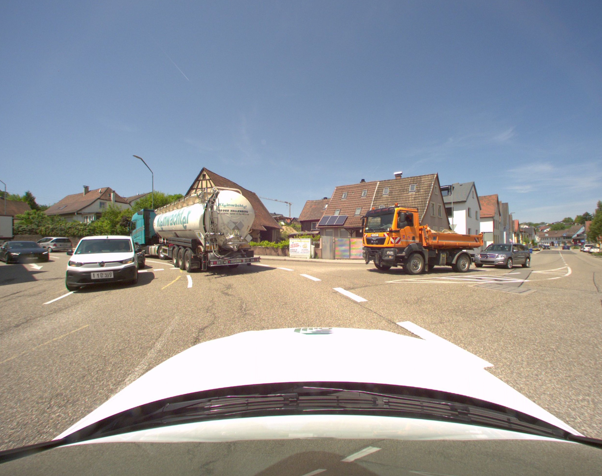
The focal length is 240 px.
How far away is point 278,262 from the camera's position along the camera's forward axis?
1649cm

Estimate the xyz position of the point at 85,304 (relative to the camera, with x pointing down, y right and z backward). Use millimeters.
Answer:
(1673, -5460, -6226)

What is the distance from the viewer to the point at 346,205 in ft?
86.7

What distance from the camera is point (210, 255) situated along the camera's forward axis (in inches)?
383

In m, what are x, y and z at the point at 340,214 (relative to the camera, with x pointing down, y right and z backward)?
(-2.51, 4.47, -25.85)

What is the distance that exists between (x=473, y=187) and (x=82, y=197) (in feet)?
220

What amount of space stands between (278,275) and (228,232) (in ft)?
8.97

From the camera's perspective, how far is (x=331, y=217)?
26076 millimetres

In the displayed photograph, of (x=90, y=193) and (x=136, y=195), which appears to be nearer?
(x=90, y=193)

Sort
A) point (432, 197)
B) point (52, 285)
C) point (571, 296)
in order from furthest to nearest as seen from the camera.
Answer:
point (432, 197) > point (52, 285) > point (571, 296)

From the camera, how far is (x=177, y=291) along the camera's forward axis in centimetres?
744

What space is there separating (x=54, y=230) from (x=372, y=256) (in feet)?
131

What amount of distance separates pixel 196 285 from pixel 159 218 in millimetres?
11419

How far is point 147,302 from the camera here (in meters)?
6.20

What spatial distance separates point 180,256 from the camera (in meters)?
12.5

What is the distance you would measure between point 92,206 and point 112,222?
65.8ft

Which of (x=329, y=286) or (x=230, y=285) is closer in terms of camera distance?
(x=329, y=286)

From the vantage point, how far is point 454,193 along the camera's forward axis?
30462 mm

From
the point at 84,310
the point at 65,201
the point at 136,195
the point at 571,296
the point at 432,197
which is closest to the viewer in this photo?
the point at 84,310

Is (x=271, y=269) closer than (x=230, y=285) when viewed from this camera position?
No

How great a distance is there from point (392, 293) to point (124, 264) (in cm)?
879

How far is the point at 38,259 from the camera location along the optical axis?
16845mm

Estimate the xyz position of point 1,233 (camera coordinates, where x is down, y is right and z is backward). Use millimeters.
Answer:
(-464, -35011, -29056)
